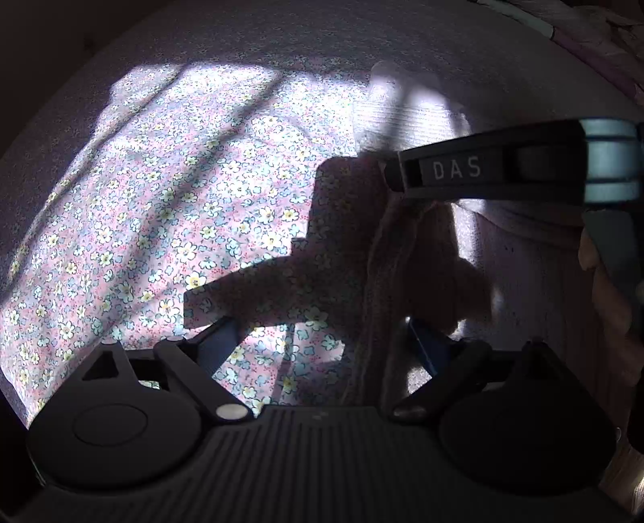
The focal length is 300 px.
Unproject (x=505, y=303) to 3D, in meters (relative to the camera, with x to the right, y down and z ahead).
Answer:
(0.120, 0.032, 0.168)

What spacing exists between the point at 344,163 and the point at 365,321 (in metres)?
0.12

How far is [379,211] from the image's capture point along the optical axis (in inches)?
7.65

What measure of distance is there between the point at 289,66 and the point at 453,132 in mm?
185

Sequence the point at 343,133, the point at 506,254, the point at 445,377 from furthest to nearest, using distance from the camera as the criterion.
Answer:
the point at 343,133, the point at 506,254, the point at 445,377

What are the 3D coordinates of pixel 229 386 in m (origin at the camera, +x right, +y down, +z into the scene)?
(-0.048, 0.069, 0.142)

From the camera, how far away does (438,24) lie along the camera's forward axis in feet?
1.33

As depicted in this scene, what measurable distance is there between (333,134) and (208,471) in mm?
232

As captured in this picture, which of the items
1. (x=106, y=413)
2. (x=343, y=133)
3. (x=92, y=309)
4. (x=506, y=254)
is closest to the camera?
(x=106, y=413)

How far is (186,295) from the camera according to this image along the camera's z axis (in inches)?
6.32

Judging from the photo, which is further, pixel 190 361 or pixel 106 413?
pixel 190 361

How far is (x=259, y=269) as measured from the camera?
0.562 feet

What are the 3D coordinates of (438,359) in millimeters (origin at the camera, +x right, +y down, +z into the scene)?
(43, 39, 99)

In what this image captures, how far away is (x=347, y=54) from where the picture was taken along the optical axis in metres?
0.30

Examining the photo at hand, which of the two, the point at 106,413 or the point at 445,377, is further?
the point at 445,377

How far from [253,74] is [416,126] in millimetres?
177

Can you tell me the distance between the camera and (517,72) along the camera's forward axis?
1.146ft

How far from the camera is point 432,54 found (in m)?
0.33

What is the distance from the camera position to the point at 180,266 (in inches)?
6.64

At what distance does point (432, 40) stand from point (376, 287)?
0.42 meters

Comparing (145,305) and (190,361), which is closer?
(190,361)

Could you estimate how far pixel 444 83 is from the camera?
0.930 ft

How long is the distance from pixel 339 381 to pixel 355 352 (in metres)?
0.02
